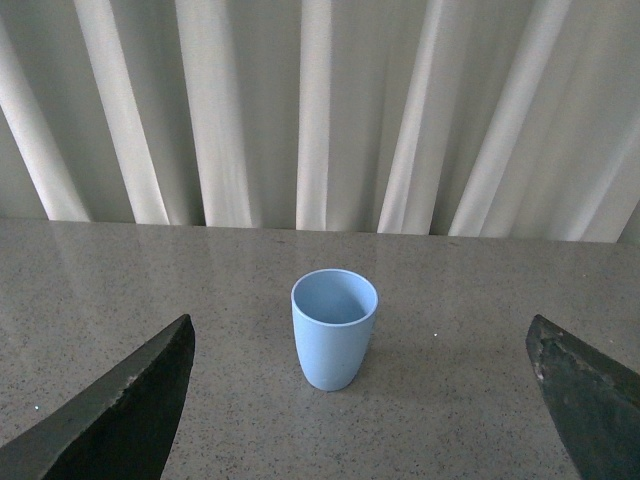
- the cup real width: 2.7in
- the cup depth estimate: 12.9in
